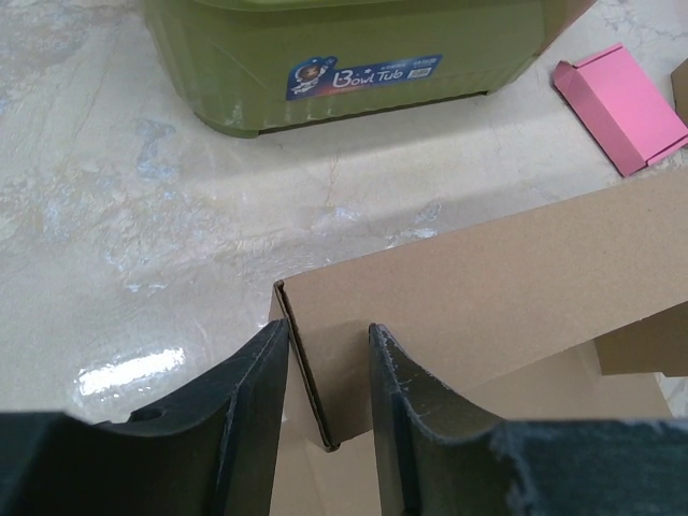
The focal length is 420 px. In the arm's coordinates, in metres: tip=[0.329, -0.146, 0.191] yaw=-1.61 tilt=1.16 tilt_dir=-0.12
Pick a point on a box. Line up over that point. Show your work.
Box: pixel (488, 301)
Going straight down, the gripper lands at: (327, 330)
Gap right in the picture ≈ 0.062 m
Gap up in the picture ≈ 0.012 m
Picture right, in the arm's axes = (cos(yaw), sin(yaw)) = (cos(-1.61), sin(-1.61)) = (-0.039, -0.999)
Picture up, in the arm's axes = (-sin(yaw), cos(yaw)) = (0.999, -0.039)
Move = gap right * picture right + gap up * picture up = 0.062 * (-0.039, -0.999) + 0.012 * (0.999, -0.039) = (0.010, -0.062) m
New position = tip + move = (0.329, -0.146) + (0.010, -0.062) = (0.339, -0.208) m
Distance to move = sqrt(0.010^2 + (-0.062)^2) = 0.063 m
Lined up already (within 0.02 m)? 0.063 >= 0.02, so no
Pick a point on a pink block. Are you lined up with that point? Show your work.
Pink block: pixel (634, 124)
Going straight down, the gripper lands at: (327, 330)
Gap right in the picture ≈ 0.333 m
Gap up in the picture ≈ 0.239 m
Picture right, in the arm's axes = (cos(yaw), sin(yaw)) = (cos(-1.61), sin(-1.61)) = (-0.039, -0.999)
Picture up, in the arm's axes = (-sin(yaw), cos(yaw)) = (0.999, -0.039)
Move = gap right * picture right + gap up * picture up = 0.333 * (-0.039, -0.999) + 0.239 * (0.999, -0.039) = (0.226, -0.342) m
New position = tip + move = (0.329, -0.146) + (0.226, -0.342) = (0.555, -0.488) m
Distance to move = sqrt(0.226^2 + (-0.342)^2) = 0.410 m
Lined up (within 0.02 m)? 0.410 >= 0.02, so no
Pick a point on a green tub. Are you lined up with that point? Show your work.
Green tub: pixel (256, 65)
Going straight down, the gripper lands at: (327, 330)
Gap right in the picture ≈ -0.038 m
Gap up in the picture ≈ 0.172 m
Picture right, in the arm's axes = (cos(yaw), sin(yaw)) = (cos(-1.61), sin(-1.61)) = (-0.039, -0.999)
Picture up, in the arm's axes = (-sin(yaw), cos(yaw)) = (0.999, -0.039)
Move = gap right * picture right + gap up * picture up = -0.038 * (-0.039, -0.999) + 0.172 * (0.999, -0.039) = (0.173, 0.031) m
New position = tip + move = (0.329, -0.146) + (0.173, 0.031) = (0.502, -0.115) m
Distance to move = sqrt(0.173^2 + 0.031^2) = 0.176 m
Lined up (within 0.02 m)? 0.176 >= 0.02, so no
